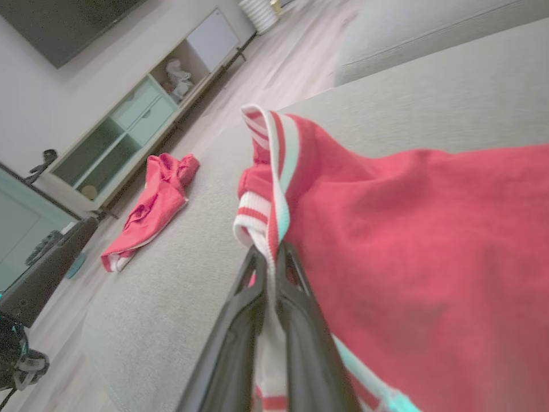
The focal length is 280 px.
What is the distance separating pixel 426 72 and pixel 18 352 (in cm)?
44.8

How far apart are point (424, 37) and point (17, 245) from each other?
9.404 ft

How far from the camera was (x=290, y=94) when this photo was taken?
1594 millimetres

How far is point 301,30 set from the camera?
7.805 ft

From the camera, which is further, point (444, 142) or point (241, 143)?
point (241, 143)

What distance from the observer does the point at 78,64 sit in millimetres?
2072

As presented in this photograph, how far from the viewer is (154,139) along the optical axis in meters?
2.145

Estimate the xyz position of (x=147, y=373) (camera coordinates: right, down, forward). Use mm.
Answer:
(-126, 166, 260)

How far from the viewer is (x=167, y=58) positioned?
2.517 meters

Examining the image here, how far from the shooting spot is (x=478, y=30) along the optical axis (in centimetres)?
40.4

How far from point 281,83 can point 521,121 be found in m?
1.740

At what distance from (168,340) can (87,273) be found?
5.373 feet

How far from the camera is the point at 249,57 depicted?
285.1 cm

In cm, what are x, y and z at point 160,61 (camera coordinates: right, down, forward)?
(-91.9, -116.1, 232.1)

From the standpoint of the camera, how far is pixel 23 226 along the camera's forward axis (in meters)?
2.131

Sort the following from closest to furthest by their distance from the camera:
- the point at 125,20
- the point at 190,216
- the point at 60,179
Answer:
the point at 190,216 → the point at 60,179 → the point at 125,20

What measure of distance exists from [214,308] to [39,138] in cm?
233.2

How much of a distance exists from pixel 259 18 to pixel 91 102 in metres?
2.018

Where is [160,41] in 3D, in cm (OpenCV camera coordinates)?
(-100.3, -144.3, 253.9)

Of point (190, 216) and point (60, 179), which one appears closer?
point (190, 216)

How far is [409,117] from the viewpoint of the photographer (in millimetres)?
253

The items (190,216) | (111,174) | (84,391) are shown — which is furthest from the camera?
(111,174)

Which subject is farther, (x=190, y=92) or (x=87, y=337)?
(x=190, y=92)
